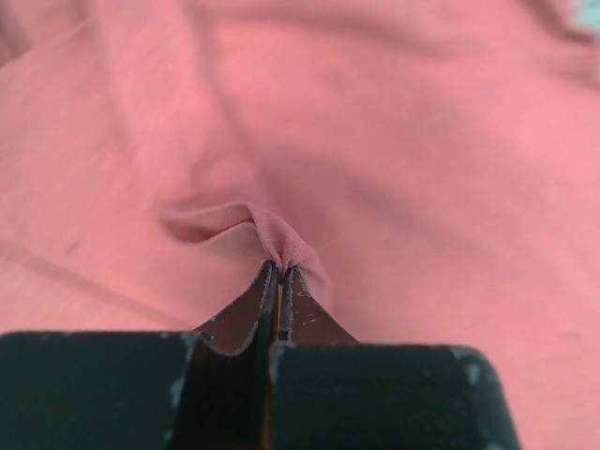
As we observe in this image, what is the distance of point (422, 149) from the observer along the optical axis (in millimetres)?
196

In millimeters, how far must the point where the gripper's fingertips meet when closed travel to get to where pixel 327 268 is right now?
55

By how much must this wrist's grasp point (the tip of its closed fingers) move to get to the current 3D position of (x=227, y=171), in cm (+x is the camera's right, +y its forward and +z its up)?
(-2.9, 3.2, 4.5)

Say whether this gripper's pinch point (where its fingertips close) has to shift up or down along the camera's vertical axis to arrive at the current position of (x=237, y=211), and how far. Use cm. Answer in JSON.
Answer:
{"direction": "up", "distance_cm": 2.5}

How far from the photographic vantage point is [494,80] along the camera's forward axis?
0.20 m

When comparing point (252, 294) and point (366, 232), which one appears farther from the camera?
point (366, 232)

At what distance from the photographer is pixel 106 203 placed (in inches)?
6.81

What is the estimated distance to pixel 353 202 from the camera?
7.66 inches

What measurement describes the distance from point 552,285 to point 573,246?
0.03 metres

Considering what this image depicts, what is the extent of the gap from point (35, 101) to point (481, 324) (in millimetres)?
265

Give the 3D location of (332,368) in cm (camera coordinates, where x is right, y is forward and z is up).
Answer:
(0.3, 3.1, -1.2)

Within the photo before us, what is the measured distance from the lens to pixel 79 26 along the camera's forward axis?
15.5 centimetres

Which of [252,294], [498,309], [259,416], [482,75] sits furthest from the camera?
[498,309]

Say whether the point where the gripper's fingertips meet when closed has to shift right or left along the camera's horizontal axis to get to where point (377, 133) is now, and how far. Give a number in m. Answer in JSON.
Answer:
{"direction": "right", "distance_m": 0.047}

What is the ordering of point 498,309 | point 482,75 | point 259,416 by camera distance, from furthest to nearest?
point 498,309 → point 482,75 → point 259,416

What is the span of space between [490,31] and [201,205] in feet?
0.57

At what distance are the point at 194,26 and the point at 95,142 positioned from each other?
0.225 ft

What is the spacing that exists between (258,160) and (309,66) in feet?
0.17

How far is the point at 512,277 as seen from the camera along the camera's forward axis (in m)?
0.22

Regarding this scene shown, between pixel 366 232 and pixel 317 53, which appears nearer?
pixel 317 53

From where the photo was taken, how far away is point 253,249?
0.595 feet

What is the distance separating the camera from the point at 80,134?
6.45 inches

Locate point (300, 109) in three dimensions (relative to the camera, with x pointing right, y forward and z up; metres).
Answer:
(0.001, 0.180, 0.058)

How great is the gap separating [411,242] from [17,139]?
19.8 centimetres

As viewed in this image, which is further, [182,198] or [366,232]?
[366,232]

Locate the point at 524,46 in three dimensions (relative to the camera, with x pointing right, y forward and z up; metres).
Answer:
(0.121, 0.194, 0.097)

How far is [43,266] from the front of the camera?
0.569 feet
